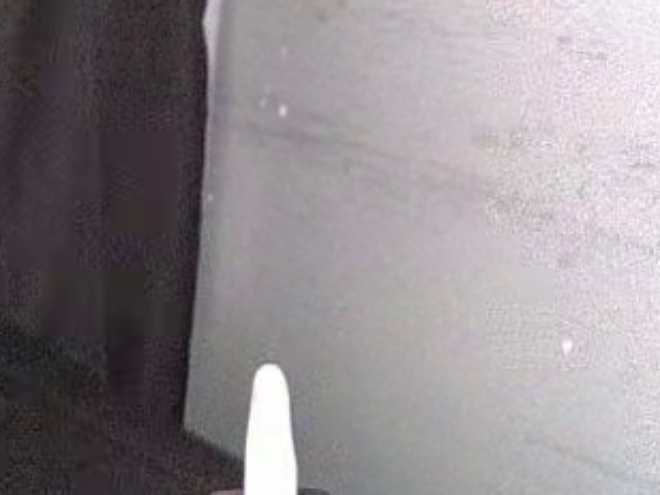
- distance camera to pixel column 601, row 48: 26.9 inches
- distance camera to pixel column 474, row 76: 29.3 inches
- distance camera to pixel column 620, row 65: 26.7 inches
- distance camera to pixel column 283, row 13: 33.2 inches
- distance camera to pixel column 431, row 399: 32.4 inches
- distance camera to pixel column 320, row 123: 33.1 inches
